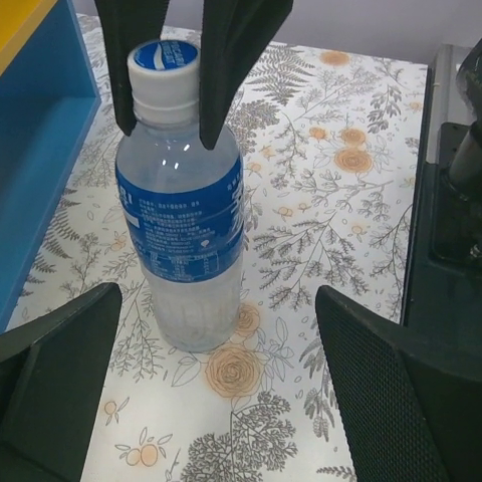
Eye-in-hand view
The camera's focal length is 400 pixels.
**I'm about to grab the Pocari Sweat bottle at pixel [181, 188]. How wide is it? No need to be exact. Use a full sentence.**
In reality, the Pocari Sweat bottle at pixel [181, 188] is 0.06 m wide.

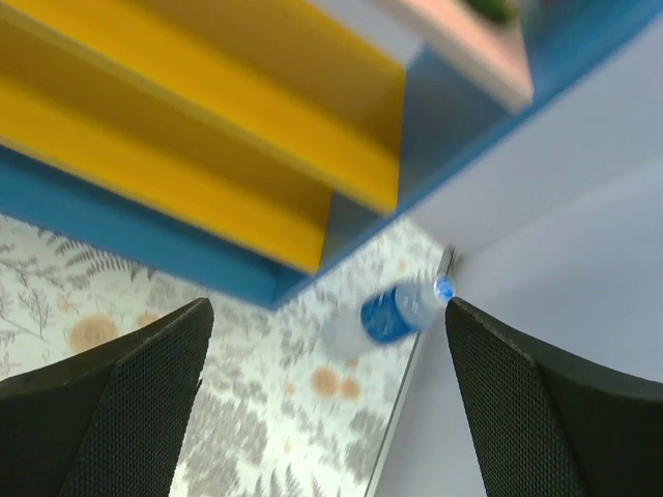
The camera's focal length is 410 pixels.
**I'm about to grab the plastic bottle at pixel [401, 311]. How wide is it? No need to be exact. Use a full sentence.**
In reality, the plastic bottle at pixel [401, 311] is 0.06 m wide.

